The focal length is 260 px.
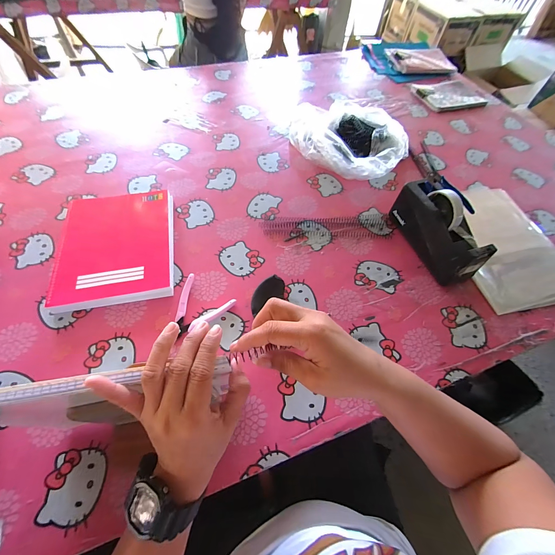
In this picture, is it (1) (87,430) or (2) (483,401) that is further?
(2) (483,401)

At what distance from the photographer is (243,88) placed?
0.883 m

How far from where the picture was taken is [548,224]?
606 mm

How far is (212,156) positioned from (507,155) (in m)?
0.828

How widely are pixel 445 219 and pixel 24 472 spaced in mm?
751

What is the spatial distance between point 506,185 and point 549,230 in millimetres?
159

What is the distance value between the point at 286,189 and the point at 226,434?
53.9cm

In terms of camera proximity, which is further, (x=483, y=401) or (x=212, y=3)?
(x=212, y=3)

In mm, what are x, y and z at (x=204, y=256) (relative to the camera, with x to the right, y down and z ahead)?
(-146, -41, 524)

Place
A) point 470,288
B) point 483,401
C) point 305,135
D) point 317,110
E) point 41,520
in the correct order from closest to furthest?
point 41,520
point 470,288
point 305,135
point 317,110
point 483,401

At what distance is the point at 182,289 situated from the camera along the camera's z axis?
482 mm

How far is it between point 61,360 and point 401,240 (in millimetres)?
658

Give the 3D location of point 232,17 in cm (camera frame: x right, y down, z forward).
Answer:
(-21.5, -124.9, 125.9)

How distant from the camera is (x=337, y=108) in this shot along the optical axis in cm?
75.0

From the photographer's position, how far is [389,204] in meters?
0.613

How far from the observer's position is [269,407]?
1.292 feet

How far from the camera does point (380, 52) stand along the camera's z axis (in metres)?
1.034

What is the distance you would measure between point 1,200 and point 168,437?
2.311 feet

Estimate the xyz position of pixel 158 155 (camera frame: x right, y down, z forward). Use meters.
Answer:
(-0.308, -0.315, 0.675)

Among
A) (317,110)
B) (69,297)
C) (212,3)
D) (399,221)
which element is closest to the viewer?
(69,297)

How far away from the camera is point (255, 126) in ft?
2.503

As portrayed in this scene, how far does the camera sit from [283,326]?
213 millimetres

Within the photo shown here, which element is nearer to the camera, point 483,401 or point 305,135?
point 305,135
